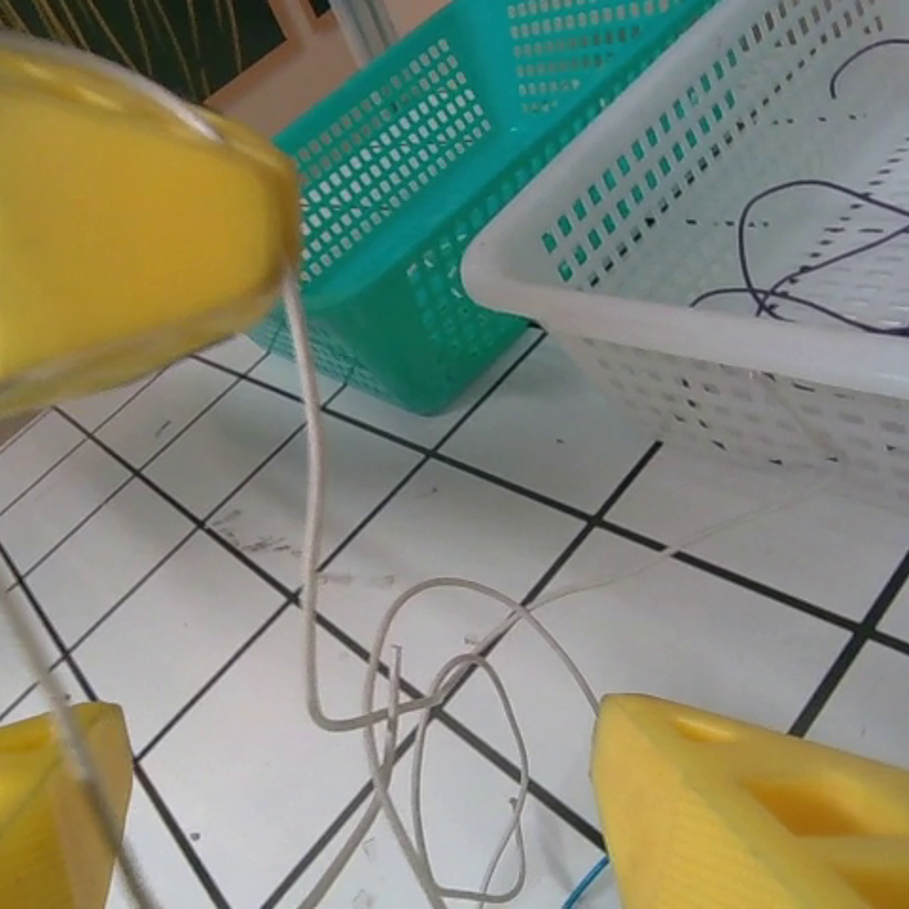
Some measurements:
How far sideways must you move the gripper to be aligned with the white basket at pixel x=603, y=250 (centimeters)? 10.4 centimeters right.
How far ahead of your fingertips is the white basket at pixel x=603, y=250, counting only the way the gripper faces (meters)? 0.248 meters.
